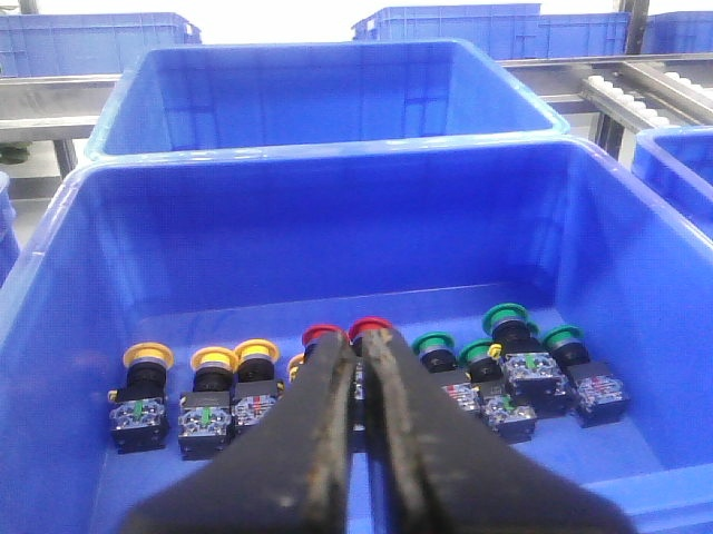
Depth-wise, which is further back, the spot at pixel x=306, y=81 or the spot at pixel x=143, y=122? The spot at pixel x=306, y=81
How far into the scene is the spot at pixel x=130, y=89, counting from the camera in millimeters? 564 mm
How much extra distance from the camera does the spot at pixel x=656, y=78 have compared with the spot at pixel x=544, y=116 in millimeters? 549 mm
